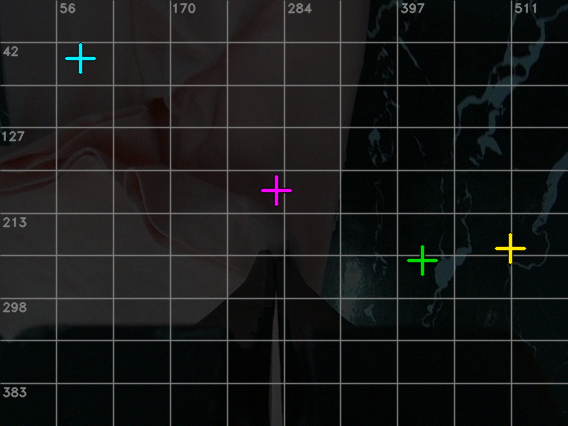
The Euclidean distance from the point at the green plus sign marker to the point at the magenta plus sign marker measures 0.092 metres.
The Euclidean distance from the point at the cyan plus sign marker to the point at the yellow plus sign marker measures 0.267 metres.
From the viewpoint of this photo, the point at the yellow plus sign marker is 0.202 metres away.
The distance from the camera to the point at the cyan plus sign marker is 0.218 metres.
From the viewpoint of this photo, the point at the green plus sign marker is 0.213 metres away.
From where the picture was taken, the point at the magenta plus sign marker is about 0.209 metres away.
